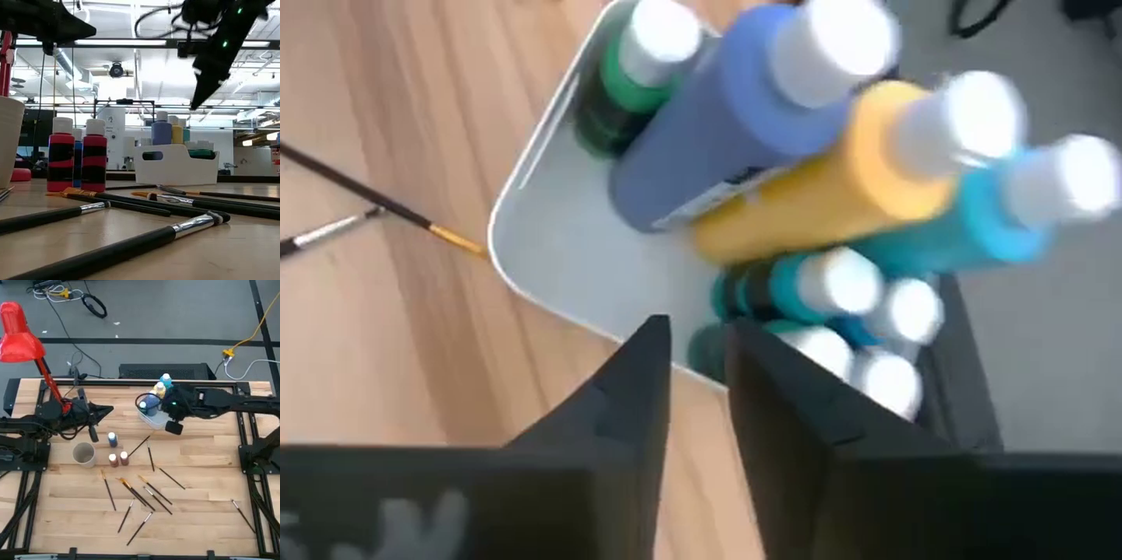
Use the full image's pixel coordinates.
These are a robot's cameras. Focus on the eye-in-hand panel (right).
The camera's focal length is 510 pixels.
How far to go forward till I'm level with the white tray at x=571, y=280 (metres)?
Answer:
0.15 m
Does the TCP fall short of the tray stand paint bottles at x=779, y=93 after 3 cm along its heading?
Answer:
yes
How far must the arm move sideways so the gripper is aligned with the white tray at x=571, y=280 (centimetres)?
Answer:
6 cm to the left
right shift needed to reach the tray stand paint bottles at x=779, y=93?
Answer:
yes
